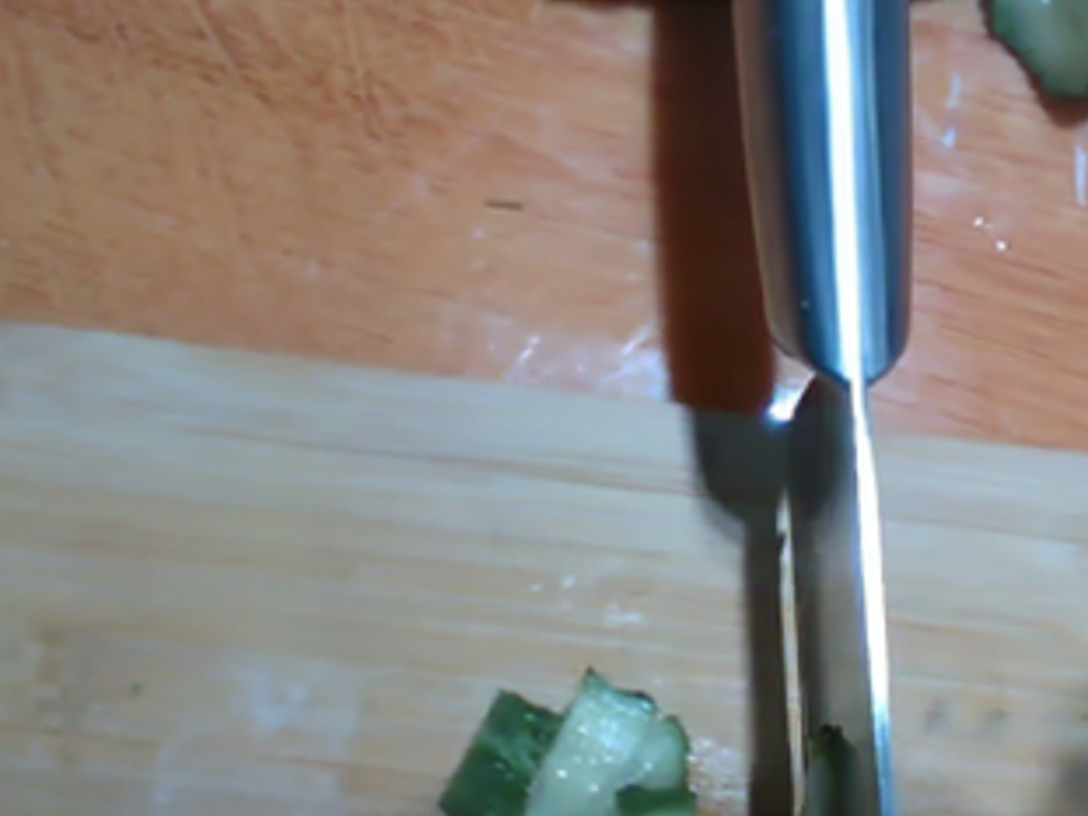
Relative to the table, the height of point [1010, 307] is 0.0in.
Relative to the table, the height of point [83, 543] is 0.6in.
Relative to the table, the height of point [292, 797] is 0.6in.
